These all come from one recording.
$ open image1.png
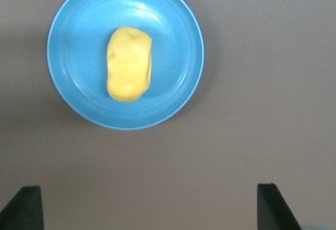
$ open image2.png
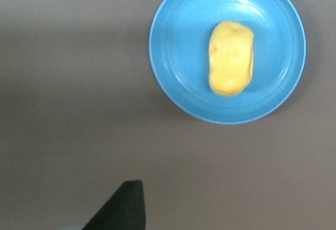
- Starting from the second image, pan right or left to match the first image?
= right
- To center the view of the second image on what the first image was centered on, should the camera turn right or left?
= right
